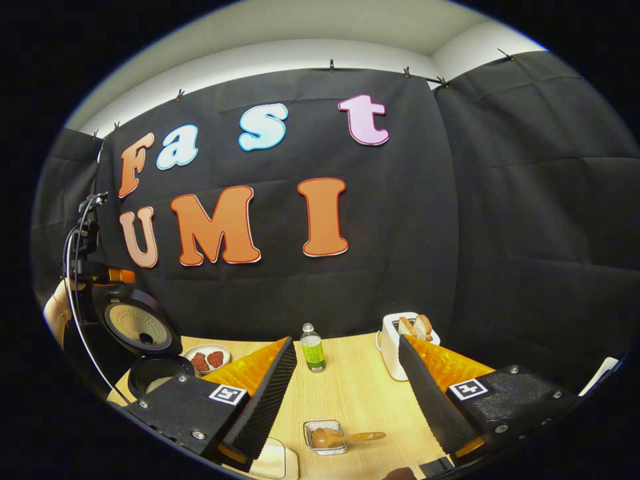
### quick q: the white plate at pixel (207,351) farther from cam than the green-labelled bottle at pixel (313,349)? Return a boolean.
true

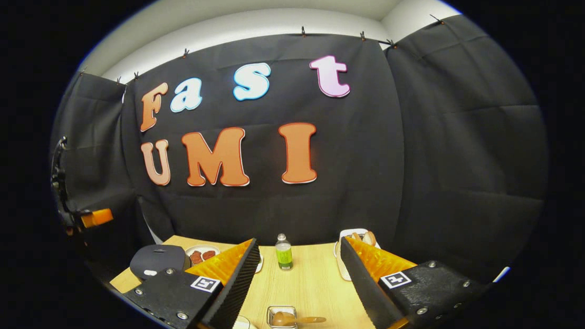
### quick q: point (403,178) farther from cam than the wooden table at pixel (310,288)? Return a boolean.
true

